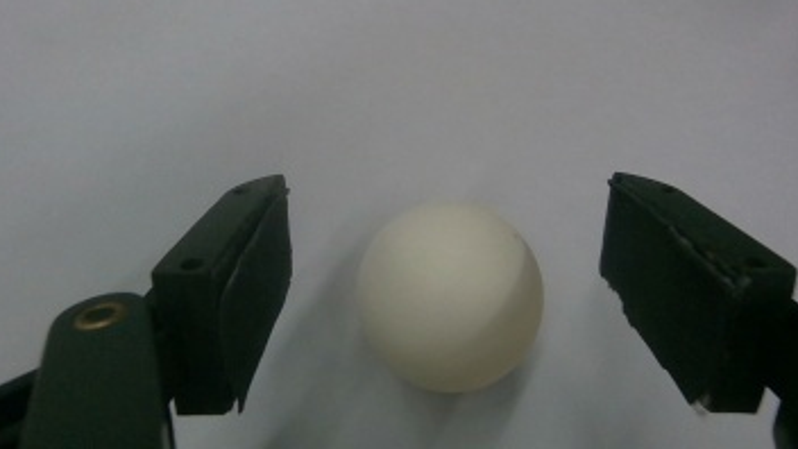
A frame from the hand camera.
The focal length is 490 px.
width of the white ball at <452, 298>? Answer in millimetres. Number only.
39
I'd like the distance from the camera to the white ball at <452, 298>. Answer in millimetres. Number only.
94
